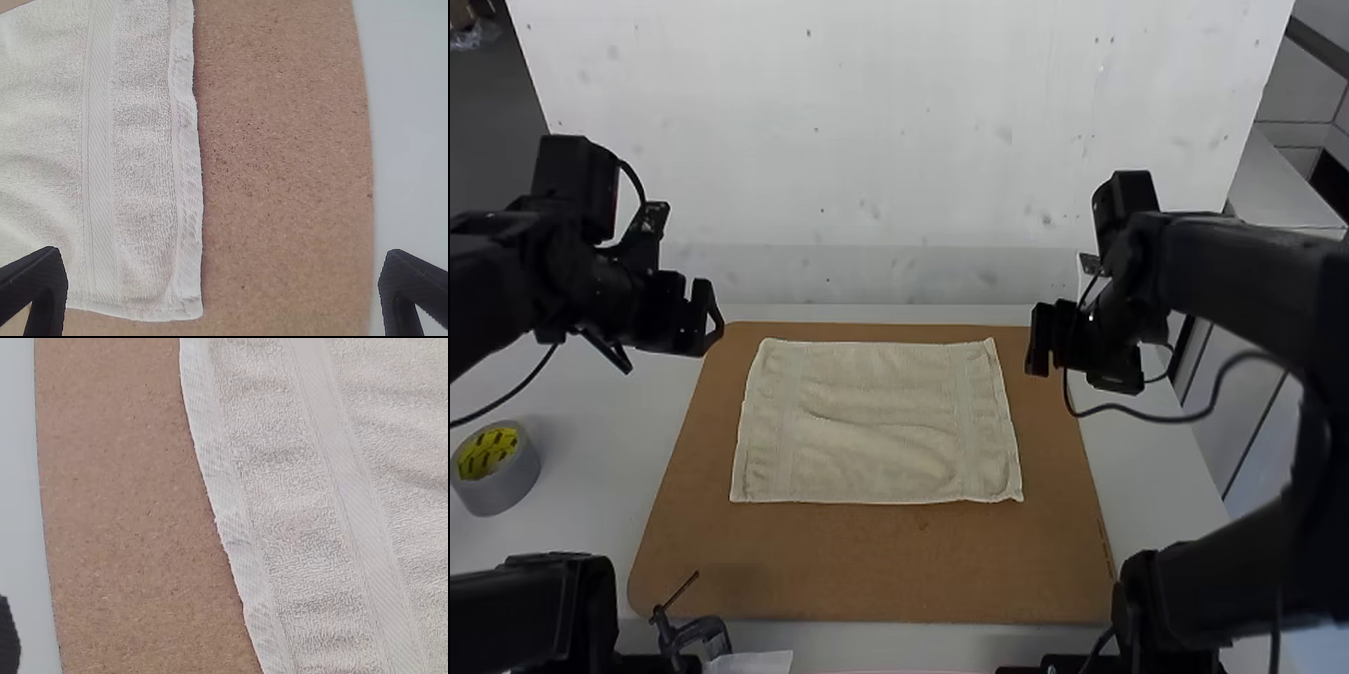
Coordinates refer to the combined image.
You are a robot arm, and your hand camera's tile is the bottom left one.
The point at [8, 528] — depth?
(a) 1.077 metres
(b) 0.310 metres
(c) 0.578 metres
(b) 0.310 metres
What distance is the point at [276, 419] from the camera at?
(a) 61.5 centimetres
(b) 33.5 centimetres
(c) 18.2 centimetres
(b) 33.5 centimetres
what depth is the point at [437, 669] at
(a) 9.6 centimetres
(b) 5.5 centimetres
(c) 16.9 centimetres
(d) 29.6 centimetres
(d) 29.6 centimetres
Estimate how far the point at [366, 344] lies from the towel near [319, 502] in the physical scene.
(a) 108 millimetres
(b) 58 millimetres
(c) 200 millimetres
(a) 108 millimetres
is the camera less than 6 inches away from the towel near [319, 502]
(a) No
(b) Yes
(a) No
